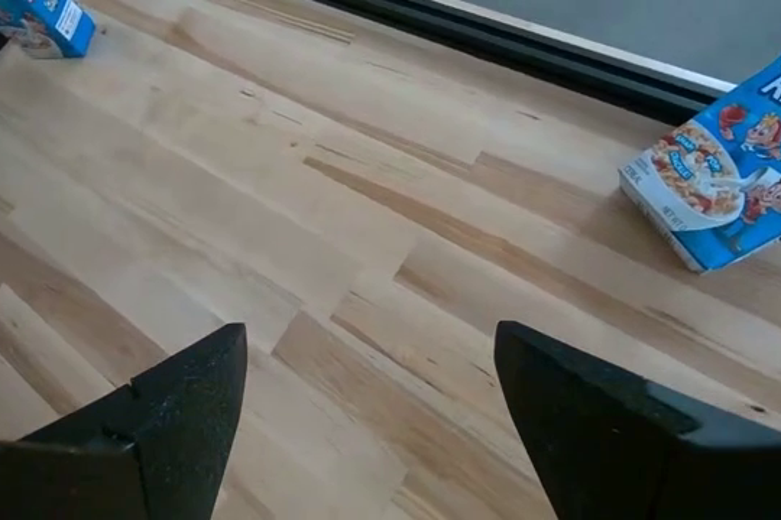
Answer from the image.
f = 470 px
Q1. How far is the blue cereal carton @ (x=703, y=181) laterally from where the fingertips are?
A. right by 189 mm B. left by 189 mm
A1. A

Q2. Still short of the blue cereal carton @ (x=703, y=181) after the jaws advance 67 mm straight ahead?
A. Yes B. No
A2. A

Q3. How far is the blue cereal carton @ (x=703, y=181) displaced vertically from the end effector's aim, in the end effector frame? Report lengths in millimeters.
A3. up by 9 mm

